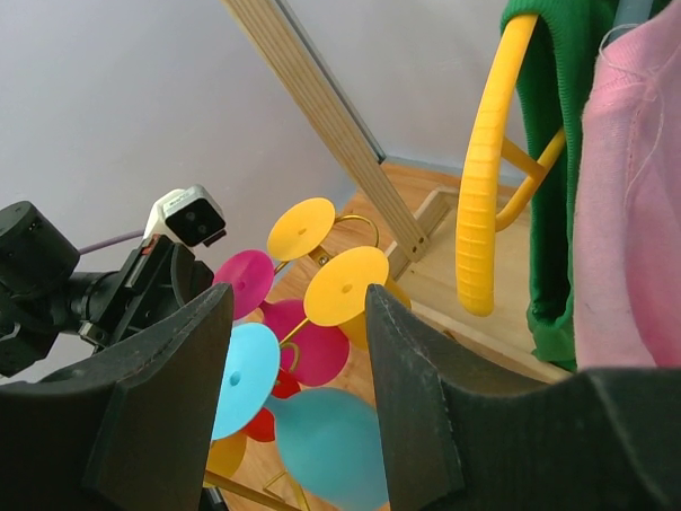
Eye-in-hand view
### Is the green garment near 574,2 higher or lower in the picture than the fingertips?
higher

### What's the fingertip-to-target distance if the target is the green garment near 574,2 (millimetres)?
roughly 143 millimetres

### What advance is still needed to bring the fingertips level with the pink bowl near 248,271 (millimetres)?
roughly 162 millimetres

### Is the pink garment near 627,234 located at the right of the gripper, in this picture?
yes

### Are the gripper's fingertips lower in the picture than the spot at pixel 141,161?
yes

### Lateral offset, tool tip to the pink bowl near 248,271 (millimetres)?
left: 58 millimetres

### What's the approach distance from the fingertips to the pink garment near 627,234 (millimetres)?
roughly 24 millimetres

